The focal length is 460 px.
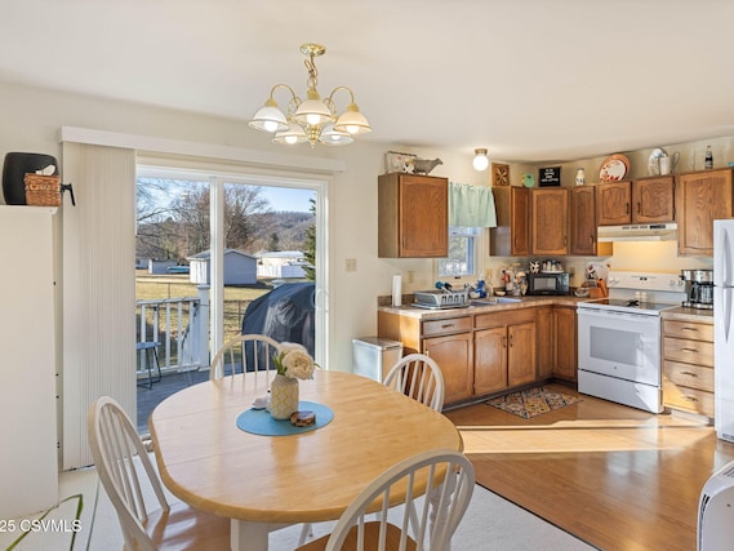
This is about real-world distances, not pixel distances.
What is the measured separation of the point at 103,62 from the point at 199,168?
96 centimetres

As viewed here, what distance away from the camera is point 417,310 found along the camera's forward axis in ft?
13.0

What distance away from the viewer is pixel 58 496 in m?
2.60

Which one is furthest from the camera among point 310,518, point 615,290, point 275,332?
point 615,290

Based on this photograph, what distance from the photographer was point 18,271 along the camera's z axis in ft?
8.07

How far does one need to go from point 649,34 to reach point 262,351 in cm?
330

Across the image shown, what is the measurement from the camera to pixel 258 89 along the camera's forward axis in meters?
2.83

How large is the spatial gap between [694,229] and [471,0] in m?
3.25

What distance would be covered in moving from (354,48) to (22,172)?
193 cm

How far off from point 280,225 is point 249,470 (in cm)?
260

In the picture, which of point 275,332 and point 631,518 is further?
point 275,332

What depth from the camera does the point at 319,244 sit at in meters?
3.92

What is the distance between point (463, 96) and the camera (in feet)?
9.62

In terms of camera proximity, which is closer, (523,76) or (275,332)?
(523,76)

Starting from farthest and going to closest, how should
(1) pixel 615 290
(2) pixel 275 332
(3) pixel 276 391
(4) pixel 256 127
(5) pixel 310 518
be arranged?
(1) pixel 615 290, (2) pixel 275 332, (4) pixel 256 127, (3) pixel 276 391, (5) pixel 310 518

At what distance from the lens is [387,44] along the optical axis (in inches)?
86.9

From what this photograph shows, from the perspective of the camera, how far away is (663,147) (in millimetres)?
4272

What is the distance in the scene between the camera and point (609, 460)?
2.99 metres

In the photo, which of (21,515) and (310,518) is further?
(21,515)

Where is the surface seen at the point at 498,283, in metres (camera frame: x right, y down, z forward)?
(1.49, 0.09, 5.11)

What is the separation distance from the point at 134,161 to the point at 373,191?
192 cm

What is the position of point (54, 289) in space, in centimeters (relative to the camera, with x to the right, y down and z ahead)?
(-193, 9, 287)

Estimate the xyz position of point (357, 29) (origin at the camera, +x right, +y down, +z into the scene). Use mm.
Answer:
(-40, -1110, 2055)
